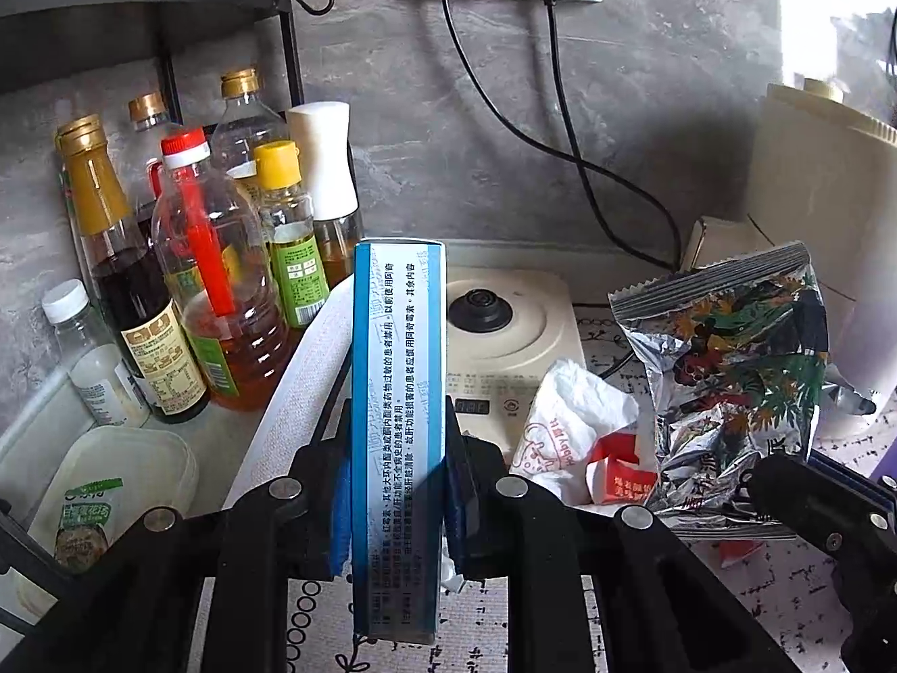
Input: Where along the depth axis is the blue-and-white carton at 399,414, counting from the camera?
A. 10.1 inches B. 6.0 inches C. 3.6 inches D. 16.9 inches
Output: C.
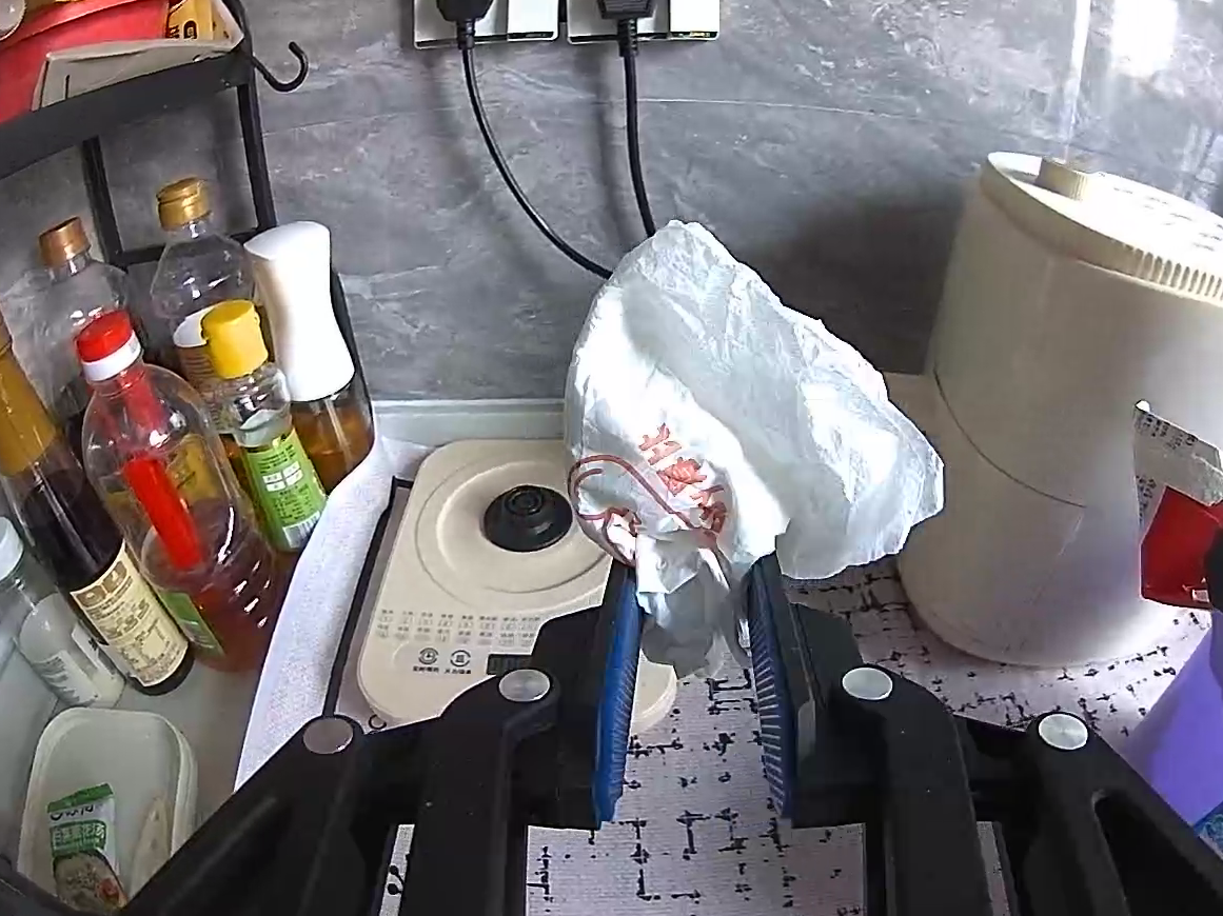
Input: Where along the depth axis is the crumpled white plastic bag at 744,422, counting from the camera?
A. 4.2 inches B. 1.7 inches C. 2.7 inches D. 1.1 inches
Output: A.
